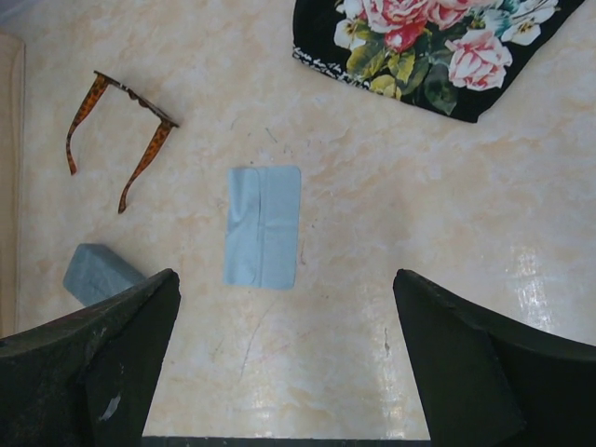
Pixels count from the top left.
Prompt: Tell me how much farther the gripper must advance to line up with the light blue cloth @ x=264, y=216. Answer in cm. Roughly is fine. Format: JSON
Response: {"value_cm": 20}

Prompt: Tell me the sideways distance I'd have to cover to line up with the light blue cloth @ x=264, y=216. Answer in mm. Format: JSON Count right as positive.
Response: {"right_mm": -34}

